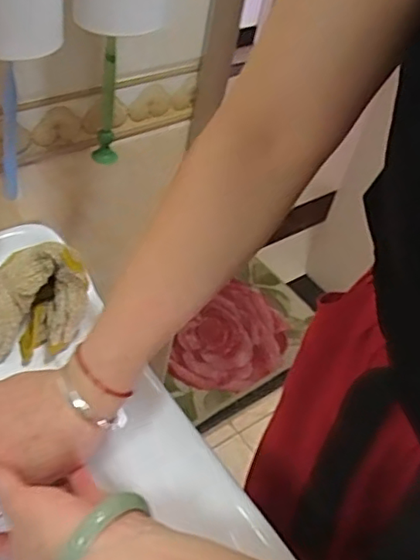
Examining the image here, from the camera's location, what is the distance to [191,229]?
0.377m

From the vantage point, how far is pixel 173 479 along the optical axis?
485 mm

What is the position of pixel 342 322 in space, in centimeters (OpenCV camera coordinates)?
(11.0, 3.3, 52.8)

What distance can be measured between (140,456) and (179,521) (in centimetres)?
5.6

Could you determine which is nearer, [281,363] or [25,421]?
[25,421]

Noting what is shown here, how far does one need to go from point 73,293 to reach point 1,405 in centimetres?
11.3

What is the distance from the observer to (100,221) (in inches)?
25.87

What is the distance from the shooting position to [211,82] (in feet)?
2.071

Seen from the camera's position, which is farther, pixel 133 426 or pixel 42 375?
pixel 133 426

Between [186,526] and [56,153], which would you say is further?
[56,153]

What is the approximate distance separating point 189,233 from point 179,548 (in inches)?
7.06

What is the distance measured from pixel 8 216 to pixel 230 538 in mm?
352

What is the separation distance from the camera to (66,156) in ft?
1.880

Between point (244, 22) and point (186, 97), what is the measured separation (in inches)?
3.78

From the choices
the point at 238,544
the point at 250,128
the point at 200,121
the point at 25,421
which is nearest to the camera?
the point at 250,128

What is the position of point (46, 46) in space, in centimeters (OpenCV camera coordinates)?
(-11.4, -16.4, 38.5)

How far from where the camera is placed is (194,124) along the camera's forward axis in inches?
25.80

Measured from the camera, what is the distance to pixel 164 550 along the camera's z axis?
32.8 centimetres

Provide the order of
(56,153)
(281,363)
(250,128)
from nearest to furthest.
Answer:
1. (250,128)
2. (56,153)
3. (281,363)

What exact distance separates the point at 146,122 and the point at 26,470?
0.365 metres

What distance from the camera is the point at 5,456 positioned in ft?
1.354

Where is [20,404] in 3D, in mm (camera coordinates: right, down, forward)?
(-140, 90, 429)

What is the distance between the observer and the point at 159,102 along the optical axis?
60.4 centimetres
